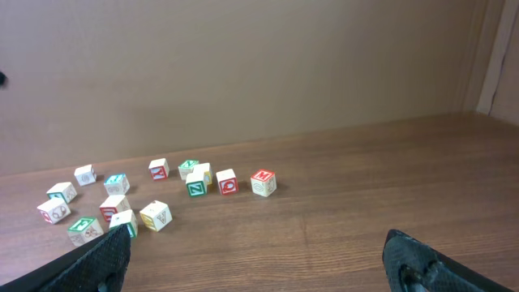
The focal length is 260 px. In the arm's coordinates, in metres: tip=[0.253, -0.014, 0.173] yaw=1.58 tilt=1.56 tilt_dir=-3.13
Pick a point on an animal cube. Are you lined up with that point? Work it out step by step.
Animal cube: pixel (156, 214)
Spot straight below the gripper: below the image
Offset right in the image ≈ -0.169 m
Offset up in the image ≈ 0.230 m
Image right, in the arm's axes = (cos(yaw), sin(yaw)) = (cos(1.58), sin(1.58)) = (-0.009, 1.000)
Image up, in the arm's axes = (-sin(yaw), cos(yaw)) = (-1.000, -0.009)
Move = offset right × image right + offset up × image up = -0.169 × (-0.009, 1.000) + 0.230 × (-1.000, -0.009) = (-0.228, -0.171) m
Goal = tip + move = (0.253, -0.014) + (-0.228, -0.171) = (0.025, -0.185) m
Length of the move = √((-0.228)² + (-0.171)²) = 0.285 m
Lined up (within 0.02 m)? 0.285 ≥ 0.02, so no
